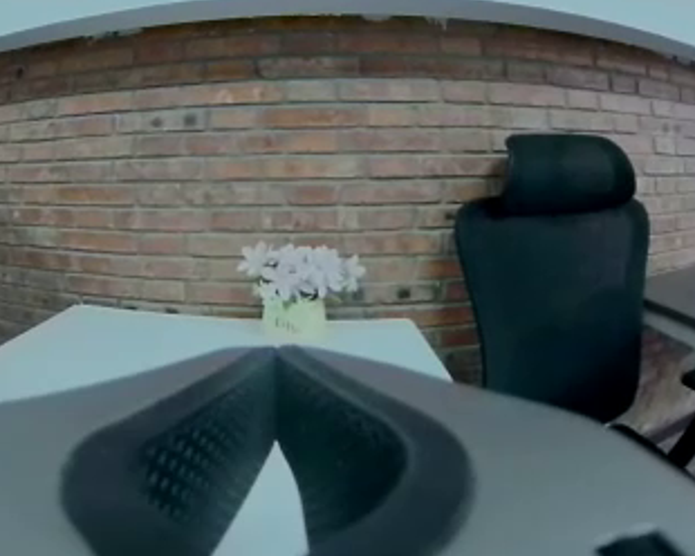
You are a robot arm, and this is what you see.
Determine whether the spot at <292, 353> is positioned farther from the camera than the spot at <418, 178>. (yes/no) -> no
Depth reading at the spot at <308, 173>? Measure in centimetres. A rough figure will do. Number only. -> 73
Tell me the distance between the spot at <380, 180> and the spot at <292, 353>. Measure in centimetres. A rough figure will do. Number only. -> 70
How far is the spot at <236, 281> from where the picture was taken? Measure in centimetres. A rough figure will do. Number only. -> 78
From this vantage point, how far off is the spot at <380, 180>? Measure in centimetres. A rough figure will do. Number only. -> 76
